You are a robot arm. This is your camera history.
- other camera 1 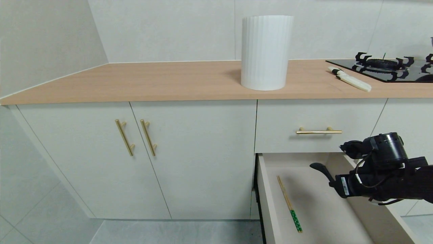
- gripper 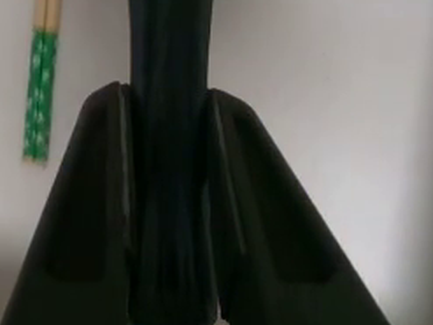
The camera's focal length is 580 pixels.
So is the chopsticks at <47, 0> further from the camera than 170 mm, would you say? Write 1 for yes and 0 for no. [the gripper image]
1
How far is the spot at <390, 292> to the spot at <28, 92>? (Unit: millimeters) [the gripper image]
216 mm
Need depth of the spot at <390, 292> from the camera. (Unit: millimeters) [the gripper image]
315 mm
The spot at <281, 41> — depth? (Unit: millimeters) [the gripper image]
301 mm
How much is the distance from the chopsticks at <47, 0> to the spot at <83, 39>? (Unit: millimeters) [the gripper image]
29 mm
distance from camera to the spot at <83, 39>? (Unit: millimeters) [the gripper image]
301 mm
